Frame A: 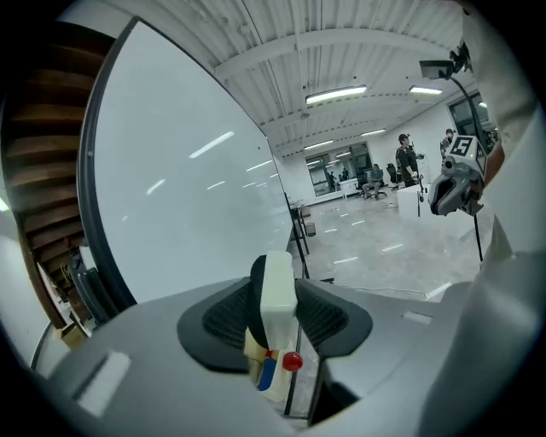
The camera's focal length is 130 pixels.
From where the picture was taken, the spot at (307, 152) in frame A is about 4.33 m away.
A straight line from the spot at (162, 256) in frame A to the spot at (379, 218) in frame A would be 3.47 m long.
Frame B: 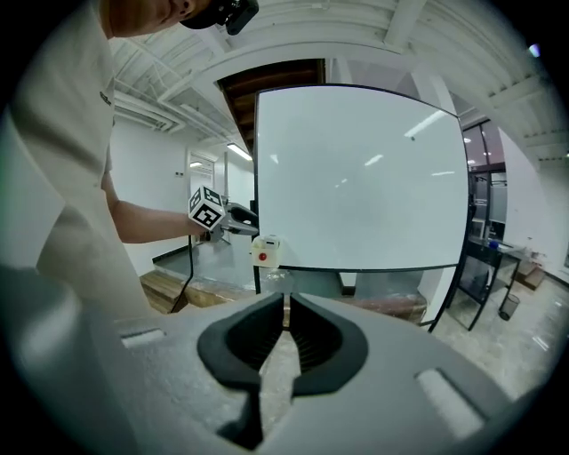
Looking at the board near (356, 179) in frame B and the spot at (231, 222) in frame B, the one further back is the board near (356, 179) in frame B.
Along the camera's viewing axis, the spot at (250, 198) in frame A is 0.44 m out.
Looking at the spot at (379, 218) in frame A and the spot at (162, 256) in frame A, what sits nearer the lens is the spot at (162, 256) in frame A.
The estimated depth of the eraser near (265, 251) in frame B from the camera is 0.52 m.
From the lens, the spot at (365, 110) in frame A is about 2.72 m away.
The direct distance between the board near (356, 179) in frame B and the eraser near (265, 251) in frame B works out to 0.48 m.
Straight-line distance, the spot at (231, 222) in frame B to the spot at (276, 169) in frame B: 0.34 m.
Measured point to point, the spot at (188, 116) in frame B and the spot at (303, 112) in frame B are 2.26 m apart.
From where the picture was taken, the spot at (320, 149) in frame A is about 4.21 m away.
